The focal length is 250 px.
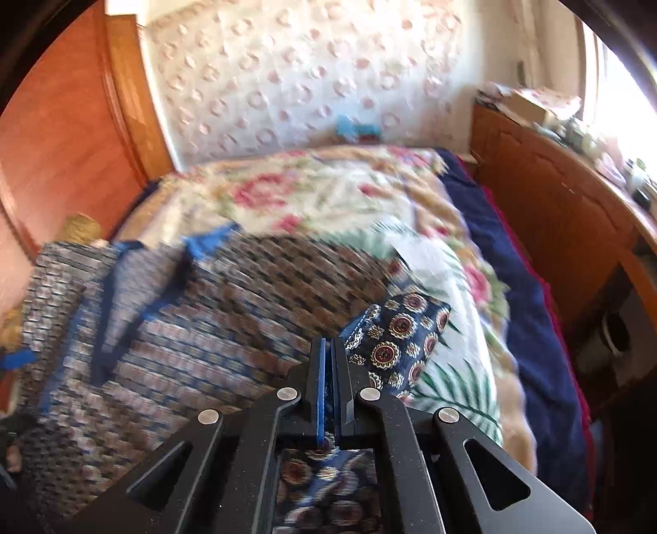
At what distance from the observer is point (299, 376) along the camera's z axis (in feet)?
0.314

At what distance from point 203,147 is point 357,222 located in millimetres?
1709

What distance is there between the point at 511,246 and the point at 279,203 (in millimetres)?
764

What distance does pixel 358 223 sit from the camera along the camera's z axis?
727mm

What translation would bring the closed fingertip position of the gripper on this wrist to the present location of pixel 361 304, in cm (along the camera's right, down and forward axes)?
(2.7, -2.0, 8.9)

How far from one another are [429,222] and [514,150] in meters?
0.943

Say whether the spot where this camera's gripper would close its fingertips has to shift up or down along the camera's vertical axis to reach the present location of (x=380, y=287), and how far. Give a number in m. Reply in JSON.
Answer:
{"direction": "up", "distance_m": 0.034}

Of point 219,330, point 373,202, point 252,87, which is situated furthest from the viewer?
point 252,87

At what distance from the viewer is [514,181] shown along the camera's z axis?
107.0cm

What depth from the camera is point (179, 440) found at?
54mm

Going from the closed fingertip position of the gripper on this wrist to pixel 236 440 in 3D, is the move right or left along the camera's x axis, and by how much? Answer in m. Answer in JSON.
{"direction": "left", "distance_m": 0.028}

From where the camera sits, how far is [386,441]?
0.188 feet

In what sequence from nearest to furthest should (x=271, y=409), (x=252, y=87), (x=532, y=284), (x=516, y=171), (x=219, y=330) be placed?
(x=271, y=409)
(x=219, y=330)
(x=532, y=284)
(x=516, y=171)
(x=252, y=87)

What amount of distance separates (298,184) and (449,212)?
0.555 meters

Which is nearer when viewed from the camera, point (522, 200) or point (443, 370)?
point (443, 370)

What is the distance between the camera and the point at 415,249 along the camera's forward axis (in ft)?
0.833

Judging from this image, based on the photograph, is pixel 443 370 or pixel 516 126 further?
pixel 516 126

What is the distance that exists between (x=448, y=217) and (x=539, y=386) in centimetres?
55.4

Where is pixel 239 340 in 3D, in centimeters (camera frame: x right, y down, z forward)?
(-7.6, 4.8, 21.2)

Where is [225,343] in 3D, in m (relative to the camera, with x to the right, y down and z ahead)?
(-0.090, 0.052, 0.213)

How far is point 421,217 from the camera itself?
0.735 metres

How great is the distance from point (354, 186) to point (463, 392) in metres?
0.835

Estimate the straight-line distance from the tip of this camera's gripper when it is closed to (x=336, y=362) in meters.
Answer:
0.027

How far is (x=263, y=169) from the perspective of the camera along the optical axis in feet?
3.480

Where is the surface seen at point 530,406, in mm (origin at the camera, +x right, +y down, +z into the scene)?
(376, 225, 330)

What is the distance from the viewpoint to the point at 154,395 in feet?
0.598

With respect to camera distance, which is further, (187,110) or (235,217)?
(187,110)
